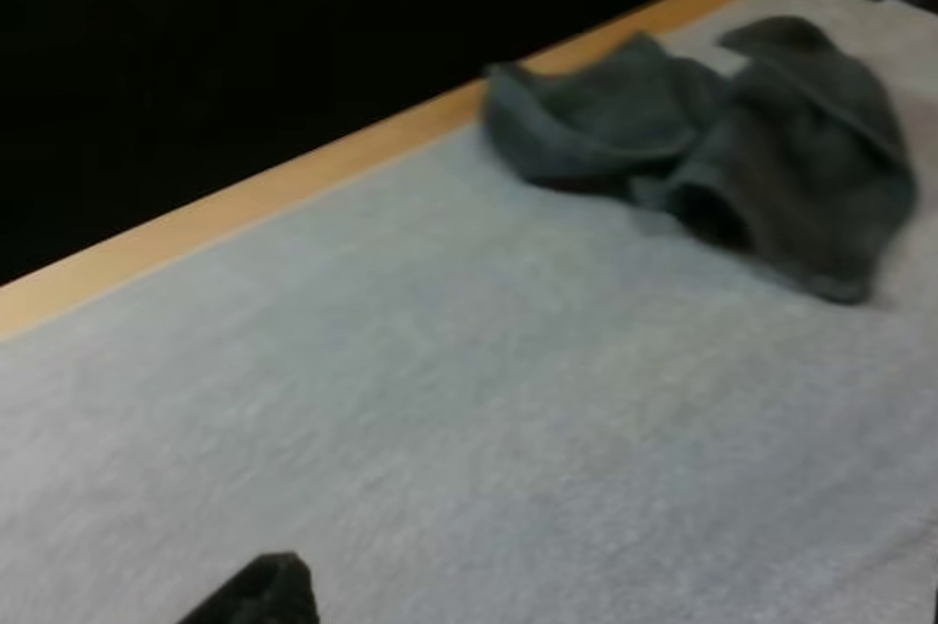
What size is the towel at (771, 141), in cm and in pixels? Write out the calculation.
Physical size ≈ 22.2 cm
Edge pixels: (581, 67), (916, 199)
Size in the image = √((916 − 581)² + (199 − 67)²) = 360 px
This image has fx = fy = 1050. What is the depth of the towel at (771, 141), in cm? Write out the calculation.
Distance = focal length × physical size ÷ size in the image = 1050 × 22.2 ÷ 360 = 64.8 cm
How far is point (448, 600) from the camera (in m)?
0.471
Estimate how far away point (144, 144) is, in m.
0.816
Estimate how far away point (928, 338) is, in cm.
55.3
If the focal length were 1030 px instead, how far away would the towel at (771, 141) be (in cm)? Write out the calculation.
Distance = focal length × physical size ÷ size in the image = 1030 × 22.2 ÷ 360 = 63.5 cm
